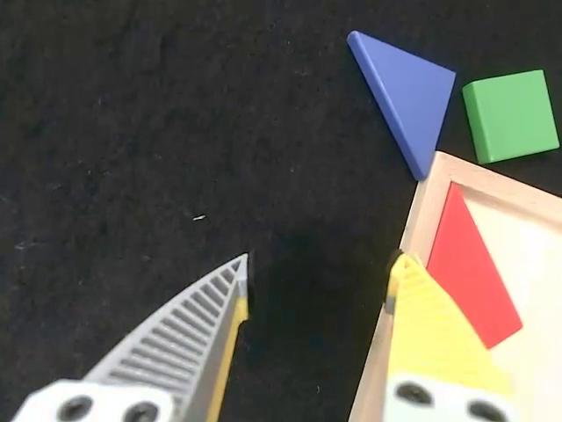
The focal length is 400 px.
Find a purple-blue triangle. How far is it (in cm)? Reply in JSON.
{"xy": [404, 92], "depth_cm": 16.4}
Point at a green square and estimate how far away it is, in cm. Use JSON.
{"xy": [509, 114], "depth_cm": 16.8}
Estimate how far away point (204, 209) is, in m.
0.151
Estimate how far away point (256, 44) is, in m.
0.159
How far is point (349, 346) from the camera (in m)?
0.159
